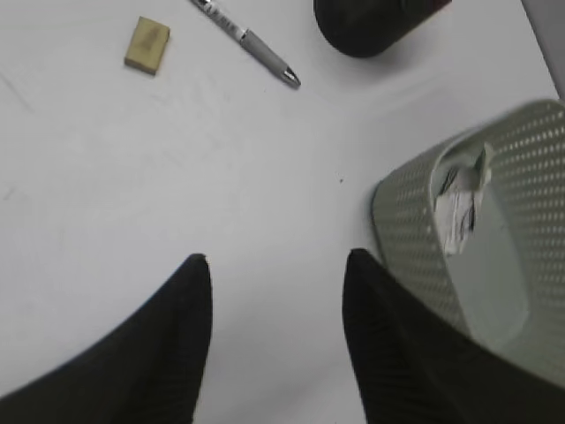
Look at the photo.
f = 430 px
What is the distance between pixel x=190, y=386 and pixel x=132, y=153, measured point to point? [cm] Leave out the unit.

22.2

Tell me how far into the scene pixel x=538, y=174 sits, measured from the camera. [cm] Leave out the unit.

33.7

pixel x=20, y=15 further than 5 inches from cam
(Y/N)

Y

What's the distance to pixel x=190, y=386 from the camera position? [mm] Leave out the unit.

97

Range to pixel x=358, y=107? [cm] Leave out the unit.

34.3

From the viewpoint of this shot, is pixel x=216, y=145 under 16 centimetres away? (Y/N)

N

